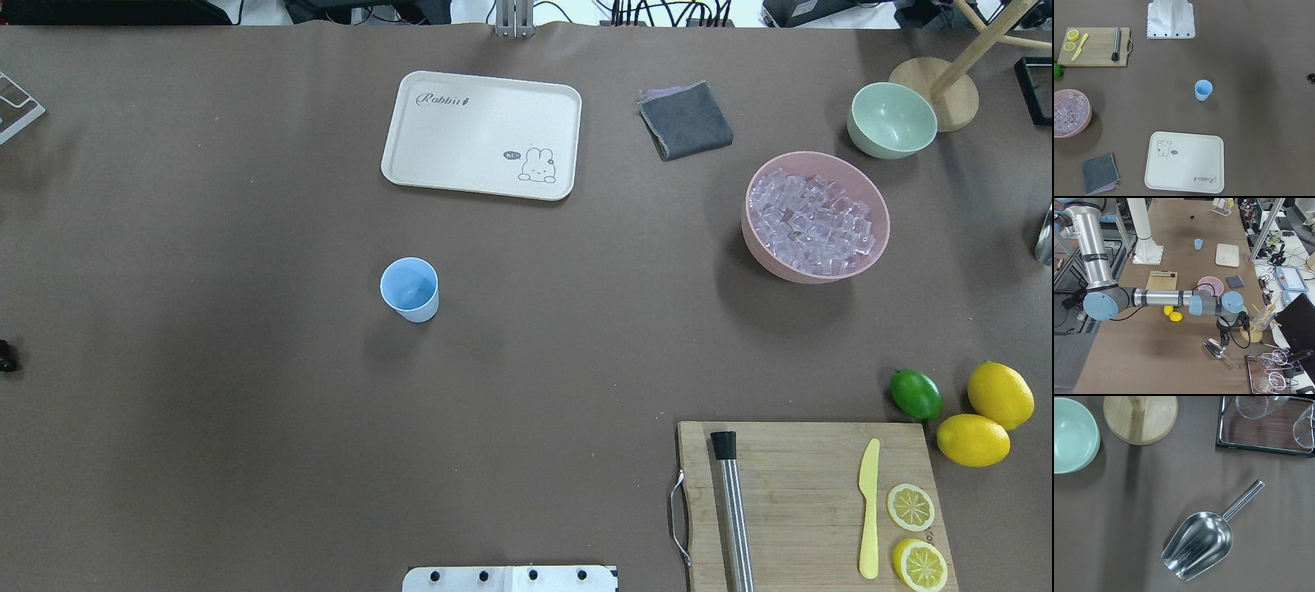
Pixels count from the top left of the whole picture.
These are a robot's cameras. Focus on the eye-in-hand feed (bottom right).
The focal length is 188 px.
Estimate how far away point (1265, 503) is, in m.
0.39
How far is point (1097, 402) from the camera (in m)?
0.39
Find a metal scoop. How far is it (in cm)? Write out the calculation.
Position in the image: (1201, 545)
Endpoints: (1206, 511), (1230, 548)
Apparent size = √((1230 - 1206)² + (548 - 511)²) = 44 px
Physical size ≈ 8.1 cm
Depth = focal length × physical size / apparent size = 188 × 8.1 / 44 = 34.6 cm
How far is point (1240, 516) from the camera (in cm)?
38.5
